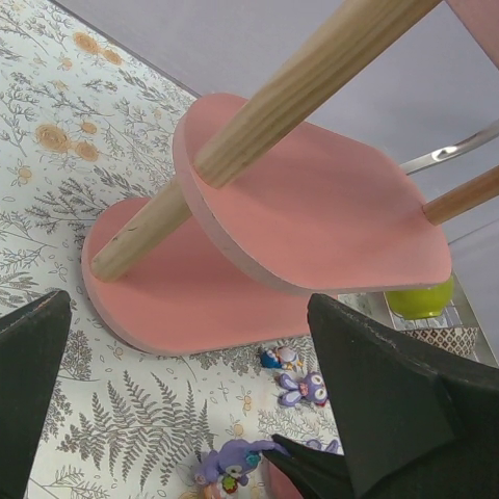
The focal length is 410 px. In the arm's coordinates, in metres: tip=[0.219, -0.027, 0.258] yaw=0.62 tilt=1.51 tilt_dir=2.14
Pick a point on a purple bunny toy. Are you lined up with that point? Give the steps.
Purple bunny toy: pixel (229, 465)
Where the gripper would land if it went straight down: (4, 423)
Offset right in the image ≈ 0.180 m
Offset up in the image ≈ -0.018 m
Image right, in the arm's axes = (cos(yaw), sin(yaw)) = (cos(0.62), sin(0.62)) = (0.814, 0.581)
Image up, in the arm's axes = (-sin(yaw), cos(yaw)) = (-0.581, 0.814)
Move = offset right × image right + offset up × image up = 0.180 × (0.814, 0.581) + (-0.018) × (-0.581, 0.814) = (0.157, 0.090) m
Goal = tip + move = (0.219, -0.027) + (0.157, 0.090) = (0.376, 0.063) m
Distance to move = √(0.157² + 0.090²) = 0.181 m
Lined up (within 0.02 m)? 0.181 ≥ 0.02, so no
